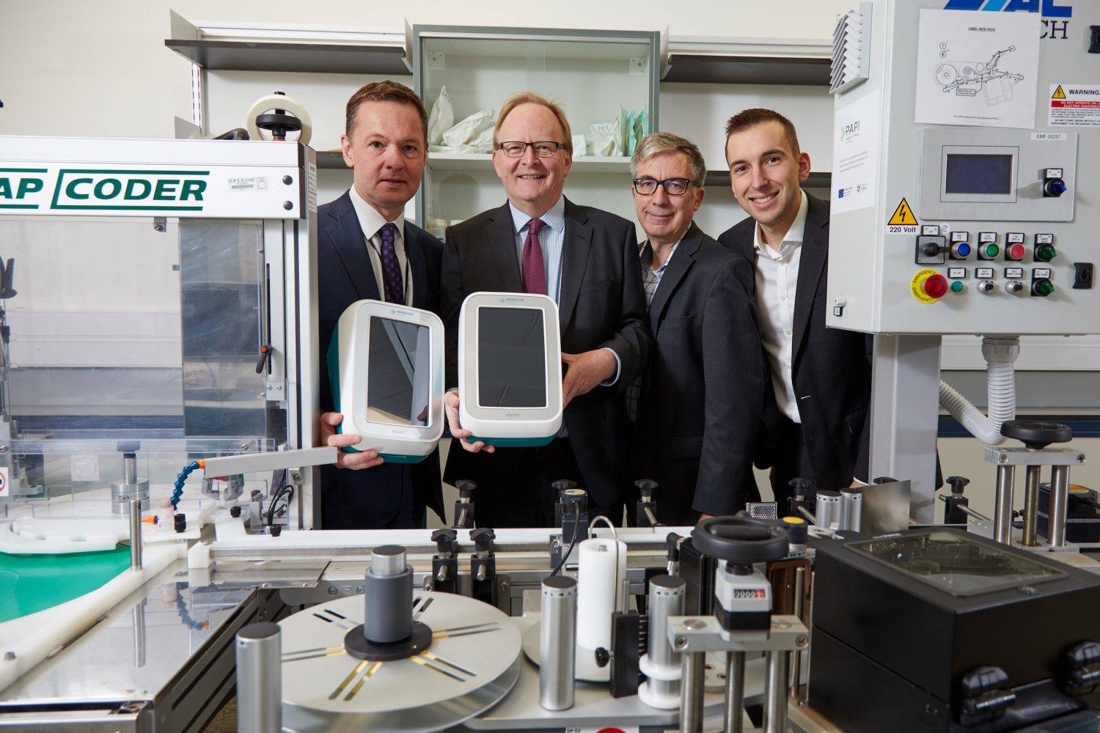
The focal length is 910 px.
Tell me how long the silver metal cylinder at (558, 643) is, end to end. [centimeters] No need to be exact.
Approx. 16 cm.

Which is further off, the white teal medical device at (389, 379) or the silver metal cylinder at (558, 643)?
The white teal medical device.

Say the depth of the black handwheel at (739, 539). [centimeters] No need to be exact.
Approx. 101 cm.

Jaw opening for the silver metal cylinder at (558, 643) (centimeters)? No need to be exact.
Approx. 4 cm.

